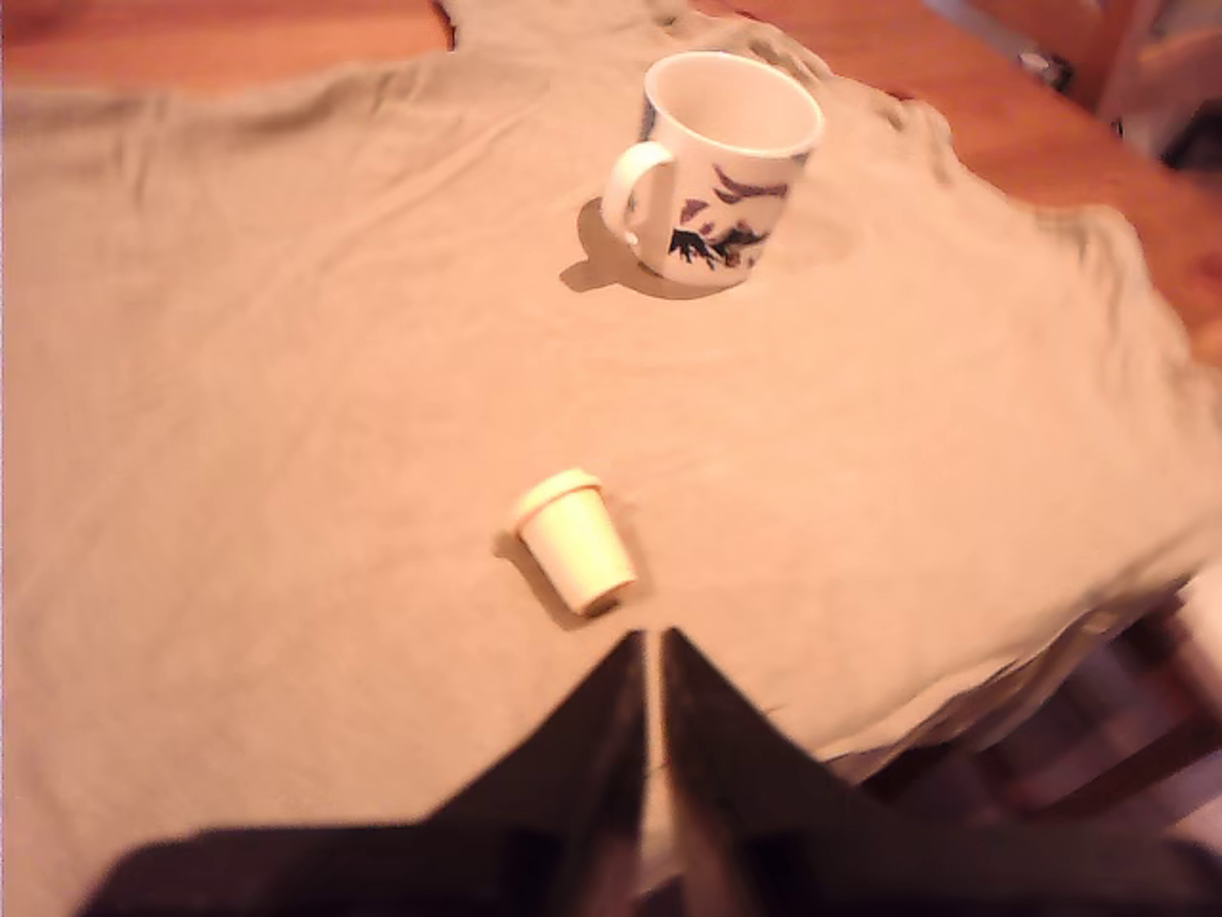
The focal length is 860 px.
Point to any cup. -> [715, 163]
